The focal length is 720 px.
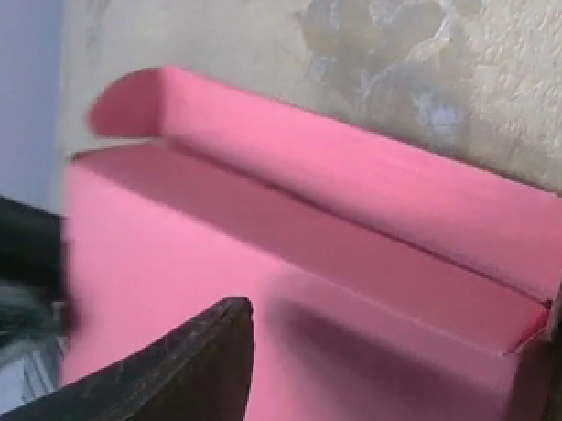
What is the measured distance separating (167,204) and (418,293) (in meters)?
0.068

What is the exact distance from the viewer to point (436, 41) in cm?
19.0

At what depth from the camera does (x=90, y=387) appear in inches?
3.96

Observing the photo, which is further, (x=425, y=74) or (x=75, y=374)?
(x=75, y=374)

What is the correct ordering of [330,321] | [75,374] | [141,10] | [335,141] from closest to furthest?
[330,321]
[335,141]
[75,374]
[141,10]

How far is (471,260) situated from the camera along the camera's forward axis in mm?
149

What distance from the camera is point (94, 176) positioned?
19.4 centimetres

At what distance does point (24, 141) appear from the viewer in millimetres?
710

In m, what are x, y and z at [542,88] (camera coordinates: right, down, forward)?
(0.058, -0.027, 0.154)

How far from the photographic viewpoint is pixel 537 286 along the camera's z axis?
0.140 meters

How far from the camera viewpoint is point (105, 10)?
0.541 meters

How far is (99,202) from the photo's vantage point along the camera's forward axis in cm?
19.4

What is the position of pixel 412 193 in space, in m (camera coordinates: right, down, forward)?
(0.029, -0.004, 0.156)

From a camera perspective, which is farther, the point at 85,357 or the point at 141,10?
the point at 141,10

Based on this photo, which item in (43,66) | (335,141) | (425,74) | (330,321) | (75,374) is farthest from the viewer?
(43,66)

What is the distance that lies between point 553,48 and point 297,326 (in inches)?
3.25

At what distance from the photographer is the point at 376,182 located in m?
0.162

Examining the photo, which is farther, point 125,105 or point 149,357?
point 125,105

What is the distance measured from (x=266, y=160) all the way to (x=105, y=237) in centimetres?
4.7

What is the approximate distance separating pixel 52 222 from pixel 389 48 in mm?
111

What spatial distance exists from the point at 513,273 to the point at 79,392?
8.6 cm

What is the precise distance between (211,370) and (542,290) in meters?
0.067

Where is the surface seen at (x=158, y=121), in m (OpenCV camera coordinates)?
(-0.034, -0.025, 0.213)
